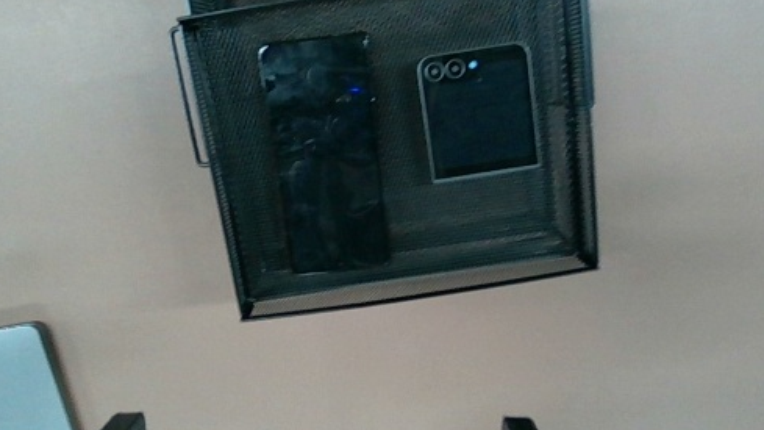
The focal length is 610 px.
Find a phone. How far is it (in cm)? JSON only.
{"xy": [314, 80], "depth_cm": 38.5}
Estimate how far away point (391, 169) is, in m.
0.41
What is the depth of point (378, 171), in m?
0.40
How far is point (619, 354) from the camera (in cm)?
59.0
